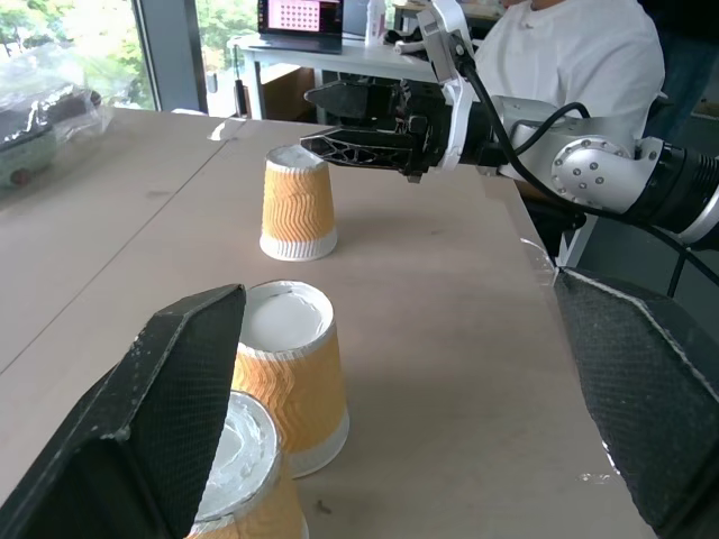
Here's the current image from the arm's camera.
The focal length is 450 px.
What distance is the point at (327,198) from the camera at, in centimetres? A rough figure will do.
About 38 centimeters
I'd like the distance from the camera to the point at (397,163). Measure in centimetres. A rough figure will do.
About 32 centimeters
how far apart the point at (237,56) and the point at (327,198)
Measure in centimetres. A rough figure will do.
About 125 centimeters
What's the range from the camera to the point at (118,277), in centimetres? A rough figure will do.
About 36 centimeters
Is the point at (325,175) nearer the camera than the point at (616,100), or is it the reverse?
The point at (325,175)
